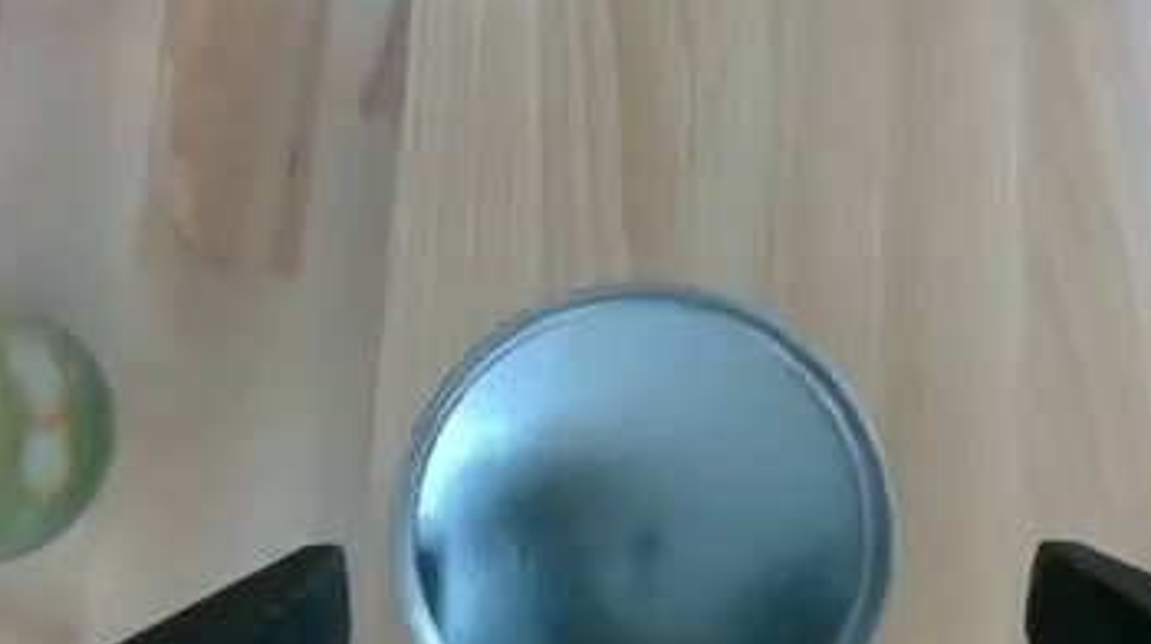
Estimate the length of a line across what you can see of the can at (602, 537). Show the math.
True span ≈ 6.8 cm
Opposite edges: (399, 537), (892, 537)
Span in pixels = 892 - 399 = 493 px
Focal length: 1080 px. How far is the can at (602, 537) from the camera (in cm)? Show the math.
Distance = focal length * true span / span in pixels = 1080 * 6.8 / 493 = 14.9 cm
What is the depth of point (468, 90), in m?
0.249
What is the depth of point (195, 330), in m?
0.278
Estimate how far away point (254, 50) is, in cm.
28.9
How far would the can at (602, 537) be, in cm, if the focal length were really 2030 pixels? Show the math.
Distance = focal length * true span / span in pixels = 2030 * 6.8 / 493 = 28.0 cm
